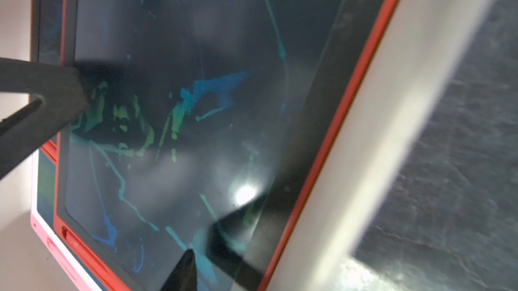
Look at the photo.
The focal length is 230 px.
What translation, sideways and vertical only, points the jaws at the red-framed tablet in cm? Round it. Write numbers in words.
Left by one centimetre; up by eight centimetres
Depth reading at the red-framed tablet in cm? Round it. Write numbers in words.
Eight centimetres
